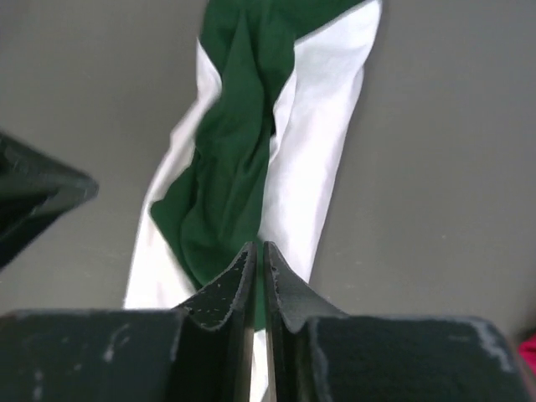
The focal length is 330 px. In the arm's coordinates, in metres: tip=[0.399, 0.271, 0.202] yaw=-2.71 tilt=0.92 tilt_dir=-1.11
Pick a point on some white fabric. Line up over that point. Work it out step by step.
White fabric: at (313, 108)
Where the gripper would land: (267, 233)
Gap right in the image ≈ 0.042 m
Gap up in the image ≈ 0.112 m
Image right, in the arm's axes = (cos(yaw), sin(yaw)) = (cos(-2.71), sin(-2.71)) = (-0.908, -0.418)
Image up, in the arm's axes = (-sin(yaw), cos(yaw)) = (0.418, -0.908)
Move = gap right × image right + gap up × image up = 0.042 × (-0.908, -0.418) + 0.112 × (0.418, -0.908) = (0.009, -0.119) m
New position = tip + move = (0.399, 0.271) + (0.009, -0.119) = (0.408, 0.152) m
Distance to move = √(0.009² + (-0.119)²) = 0.119 m
Lined up already (within 0.02 m)? 0.119 ≥ 0.02, so no
